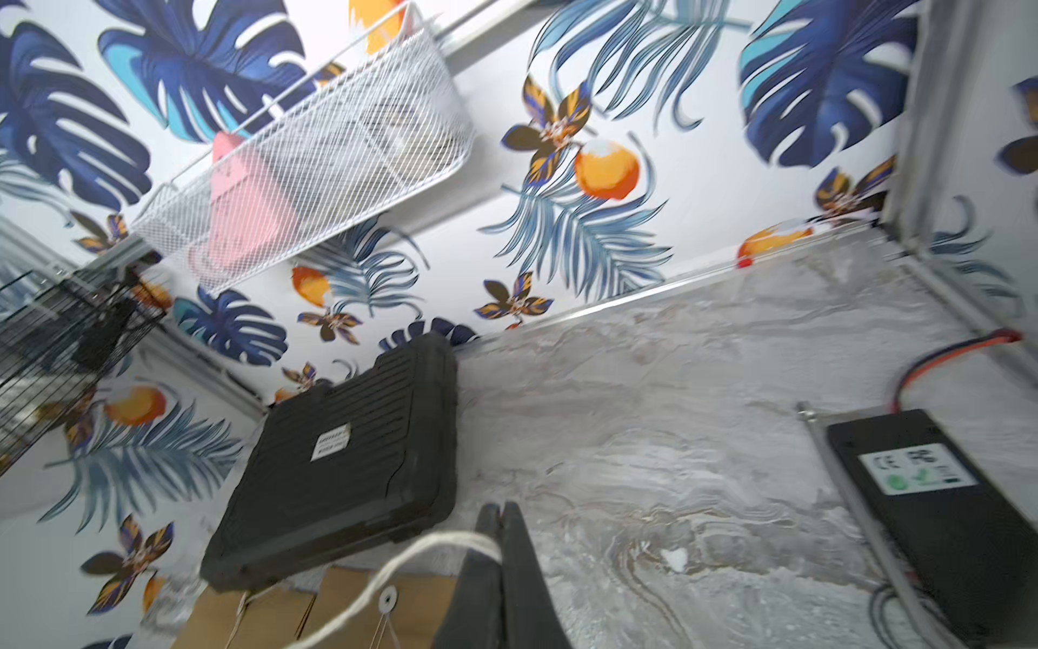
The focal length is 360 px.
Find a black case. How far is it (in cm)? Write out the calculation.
Pixel: (308, 512)
Edge pixels: (215, 532), (455, 418)
Size in pixels = √((455 - 215)² + (532 - 418)²) = 266 px
Physical size ≈ 37.1 cm
Distance = focal length · physical size / size in pixels = 360 · 37.1 / 266 = 50.2 cm
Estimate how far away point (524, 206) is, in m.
0.521
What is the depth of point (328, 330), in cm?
72.0
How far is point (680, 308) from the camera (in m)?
0.517
